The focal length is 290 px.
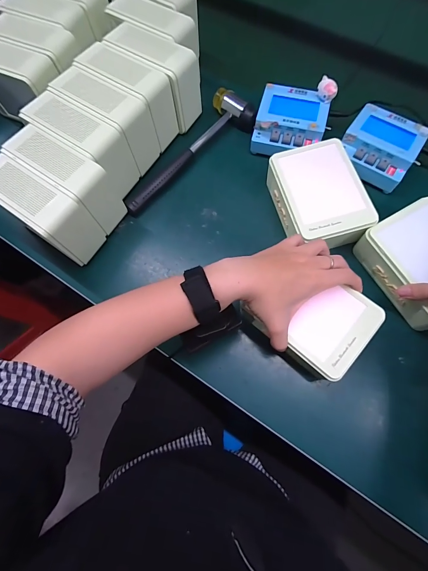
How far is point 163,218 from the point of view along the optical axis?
445mm

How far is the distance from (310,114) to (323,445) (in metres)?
0.457

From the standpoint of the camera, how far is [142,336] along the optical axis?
0.954ft

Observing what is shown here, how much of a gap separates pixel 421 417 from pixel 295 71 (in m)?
0.595

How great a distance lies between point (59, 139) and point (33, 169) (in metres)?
0.052

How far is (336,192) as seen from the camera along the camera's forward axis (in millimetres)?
385

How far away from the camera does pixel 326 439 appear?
36.2 cm

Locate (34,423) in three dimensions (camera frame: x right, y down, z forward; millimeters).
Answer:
(-130, 99, 212)

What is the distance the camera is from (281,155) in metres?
0.405

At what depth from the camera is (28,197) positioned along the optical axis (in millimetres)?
349

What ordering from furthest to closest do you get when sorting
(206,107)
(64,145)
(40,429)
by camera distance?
(206,107), (64,145), (40,429)

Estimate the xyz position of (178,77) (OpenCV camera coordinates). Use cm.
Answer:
(-4.8, -28.6, 40.3)

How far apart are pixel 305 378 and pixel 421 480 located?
0.537 ft

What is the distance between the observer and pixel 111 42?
424mm

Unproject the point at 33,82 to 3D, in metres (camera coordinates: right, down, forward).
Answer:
(-0.256, -0.288, 0.416)

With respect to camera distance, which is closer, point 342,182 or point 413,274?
point 413,274

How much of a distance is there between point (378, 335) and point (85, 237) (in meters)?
0.408

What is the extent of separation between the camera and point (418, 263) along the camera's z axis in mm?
345

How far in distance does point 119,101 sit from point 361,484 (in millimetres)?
561

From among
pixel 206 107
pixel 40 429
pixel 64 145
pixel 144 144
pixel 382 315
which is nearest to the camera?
pixel 40 429

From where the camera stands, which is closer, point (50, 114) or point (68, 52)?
point (50, 114)

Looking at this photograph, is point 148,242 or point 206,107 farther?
point 206,107

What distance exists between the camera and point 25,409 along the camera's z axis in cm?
21.6
